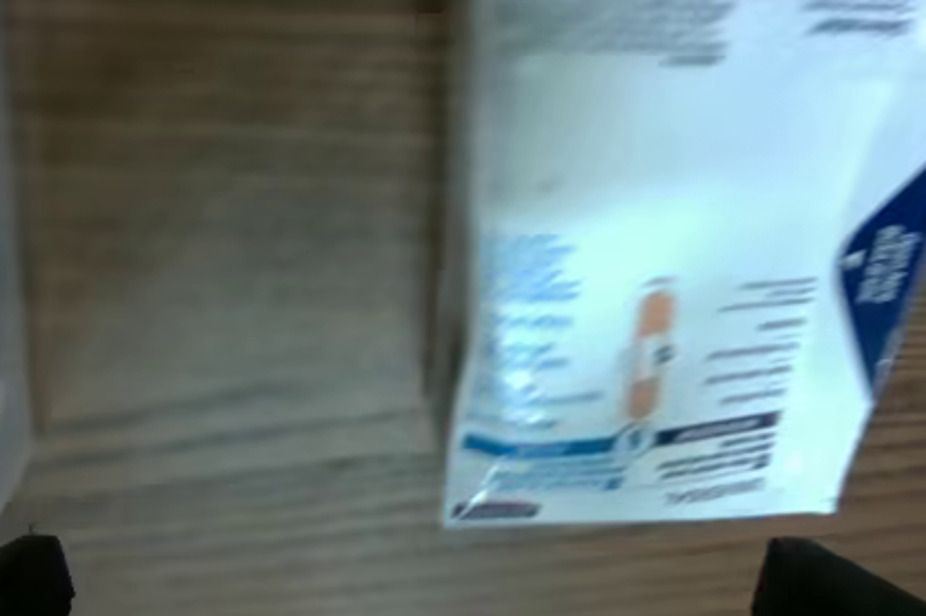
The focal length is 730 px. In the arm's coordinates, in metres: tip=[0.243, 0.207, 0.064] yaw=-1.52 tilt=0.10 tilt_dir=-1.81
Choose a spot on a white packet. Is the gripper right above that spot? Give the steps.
White packet: at (732, 77)
Spot straight below the gripper: (371, 321)
Gap right in the picture ~ 0.052 m
Gap up in the picture ~ 0.058 m
Picture right, in the arm's axes = (cos(yaw), sin(yaw)) = (cos(-1.52), sin(-1.52)) = (0.051, -0.999)
Picture up, in the arm's axes = (-sin(yaw), cos(yaw)) = (0.999, 0.051)
Move = gap right * picture right + gap up * picture up = 0.052 * (0.051, -0.999) + 0.058 * (0.999, 0.051) = (0.061, -0.049) m
New position = tip + move = (0.243, 0.207) + (0.061, -0.049) = (0.304, 0.158) m
Length of the move = sqrt(0.061**2 + (-0.049)**2) = 0.078 m
Lined up (within 0.02 m)? 0.078 >= 0.02, so no
